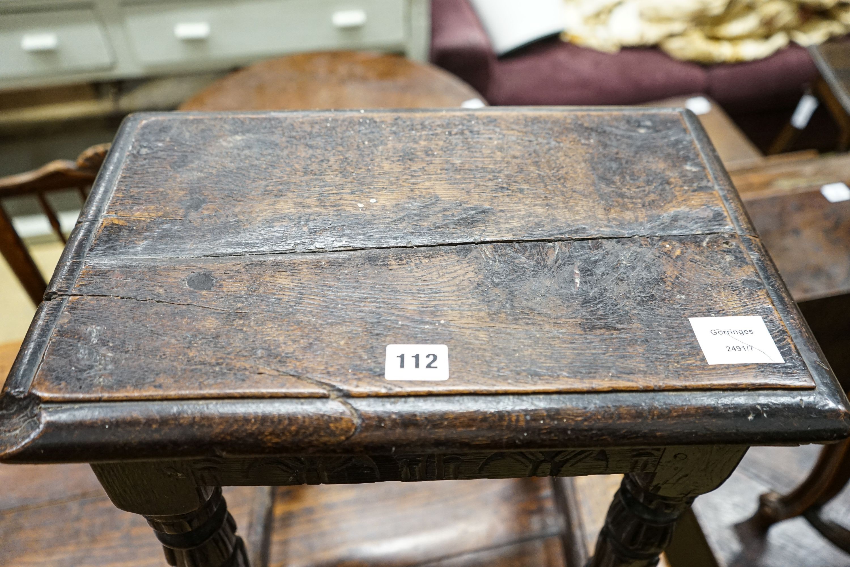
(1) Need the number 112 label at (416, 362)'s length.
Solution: Best guess, 1.3 inches.
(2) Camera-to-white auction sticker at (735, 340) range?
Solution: That's 18.0 inches.
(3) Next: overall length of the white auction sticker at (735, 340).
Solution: I make the white auction sticker at (735, 340) about 1.9 inches.
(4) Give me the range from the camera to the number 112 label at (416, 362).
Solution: Approximately 17.6 inches.
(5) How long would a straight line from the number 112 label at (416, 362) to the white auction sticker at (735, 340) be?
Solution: The distance is about 6.9 inches.
